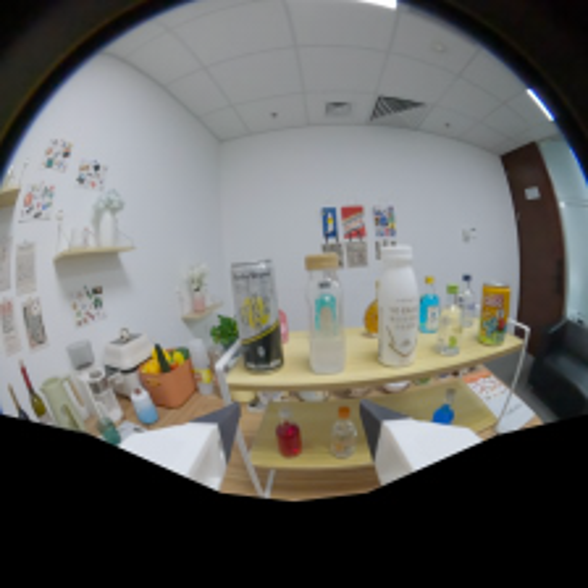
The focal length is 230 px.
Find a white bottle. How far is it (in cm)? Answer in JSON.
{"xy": [397, 308], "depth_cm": 24.8}
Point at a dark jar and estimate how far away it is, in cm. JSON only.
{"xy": [258, 316], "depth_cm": 27.1}
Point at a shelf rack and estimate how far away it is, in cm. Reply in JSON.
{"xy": [395, 374], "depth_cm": 24.5}
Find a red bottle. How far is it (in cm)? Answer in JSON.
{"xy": [290, 437], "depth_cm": 30.1}
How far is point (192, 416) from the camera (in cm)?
63.9
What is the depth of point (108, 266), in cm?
76.4
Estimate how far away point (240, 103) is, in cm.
131.7
